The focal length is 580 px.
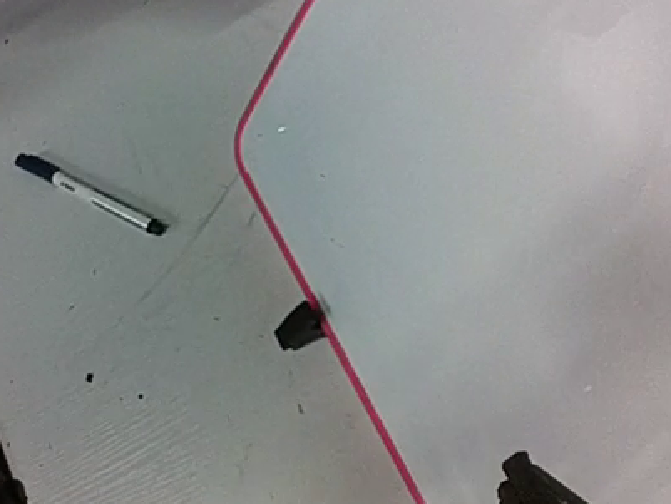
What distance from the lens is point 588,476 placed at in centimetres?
20.8

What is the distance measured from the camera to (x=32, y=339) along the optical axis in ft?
1.13

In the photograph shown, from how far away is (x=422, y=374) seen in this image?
0.27m

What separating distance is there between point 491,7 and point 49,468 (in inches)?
13.72

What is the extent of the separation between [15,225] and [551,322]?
1.193 ft

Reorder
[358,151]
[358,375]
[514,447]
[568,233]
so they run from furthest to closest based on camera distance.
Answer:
[358,375] → [358,151] → [514,447] → [568,233]

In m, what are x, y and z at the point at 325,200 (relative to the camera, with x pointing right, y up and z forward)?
(-0.005, 0.028, 0.306)

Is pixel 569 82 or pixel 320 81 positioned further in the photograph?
pixel 320 81

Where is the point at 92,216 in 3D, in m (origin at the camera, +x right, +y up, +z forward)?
(-0.171, 0.024, 0.382)

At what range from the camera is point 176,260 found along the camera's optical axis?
1.200 ft

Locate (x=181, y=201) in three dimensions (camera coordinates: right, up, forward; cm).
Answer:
(-10.5, 3.4, 38.3)

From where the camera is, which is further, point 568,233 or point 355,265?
point 355,265

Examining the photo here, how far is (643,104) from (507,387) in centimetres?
12.6

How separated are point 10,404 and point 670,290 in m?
0.37

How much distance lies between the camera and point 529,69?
20.8 cm

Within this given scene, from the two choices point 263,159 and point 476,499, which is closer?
point 476,499

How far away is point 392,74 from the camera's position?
0.26 metres

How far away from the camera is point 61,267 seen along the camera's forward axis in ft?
1.20

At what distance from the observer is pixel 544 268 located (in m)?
0.22

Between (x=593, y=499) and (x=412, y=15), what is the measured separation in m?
0.22

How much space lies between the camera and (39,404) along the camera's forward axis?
0.33 meters

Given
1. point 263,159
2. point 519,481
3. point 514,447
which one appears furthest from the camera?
point 263,159

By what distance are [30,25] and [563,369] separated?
0.53 meters
